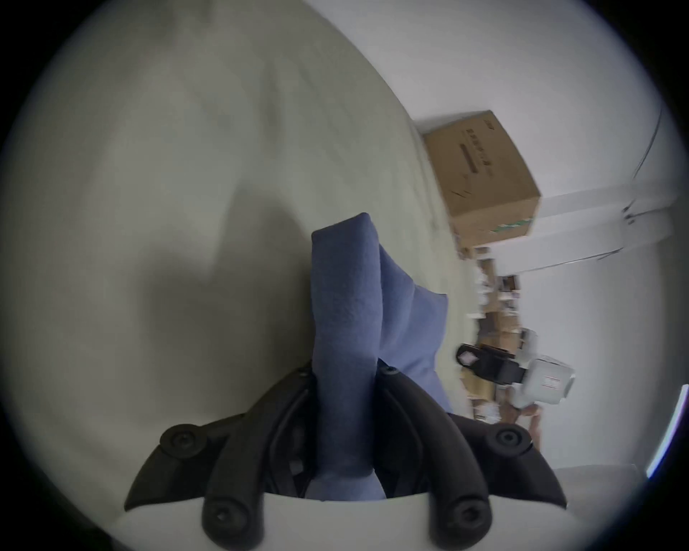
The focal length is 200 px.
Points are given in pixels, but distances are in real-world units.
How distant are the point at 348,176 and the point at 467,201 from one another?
883 millimetres

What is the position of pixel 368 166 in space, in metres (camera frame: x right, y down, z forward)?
(0.032, -0.148, 0.249)

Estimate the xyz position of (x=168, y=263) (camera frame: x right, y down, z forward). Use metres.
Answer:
(-0.080, -0.006, 0.070)

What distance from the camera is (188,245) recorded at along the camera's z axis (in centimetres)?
7.8

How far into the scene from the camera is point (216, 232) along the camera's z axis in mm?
91

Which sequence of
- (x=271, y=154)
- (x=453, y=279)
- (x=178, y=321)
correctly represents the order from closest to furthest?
(x=178, y=321), (x=271, y=154), (x=453, y=279)

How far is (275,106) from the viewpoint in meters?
0.13

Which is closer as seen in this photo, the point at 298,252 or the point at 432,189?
the point at 298,252

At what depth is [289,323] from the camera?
0.12 m

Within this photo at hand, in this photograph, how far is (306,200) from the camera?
0.15m

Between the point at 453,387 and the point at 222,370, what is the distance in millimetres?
534

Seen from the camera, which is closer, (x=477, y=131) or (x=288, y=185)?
(x=288, y=185)

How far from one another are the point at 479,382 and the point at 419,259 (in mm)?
1440

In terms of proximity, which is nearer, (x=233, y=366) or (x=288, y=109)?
(x=233, y=366)

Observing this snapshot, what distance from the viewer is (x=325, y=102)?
19.6 centimetres

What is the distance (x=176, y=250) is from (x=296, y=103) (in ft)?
0.60

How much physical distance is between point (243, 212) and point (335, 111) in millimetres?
215

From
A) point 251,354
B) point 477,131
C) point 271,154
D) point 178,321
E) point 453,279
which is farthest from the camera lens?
point 477,131

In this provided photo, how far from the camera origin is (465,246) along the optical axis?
3.913 feet

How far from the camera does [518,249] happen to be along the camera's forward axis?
223.2 centimetres

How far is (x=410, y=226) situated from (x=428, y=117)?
103.0 cm

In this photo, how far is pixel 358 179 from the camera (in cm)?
21.9

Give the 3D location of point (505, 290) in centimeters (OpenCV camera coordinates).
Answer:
(222.7, 19.7, 225.8)
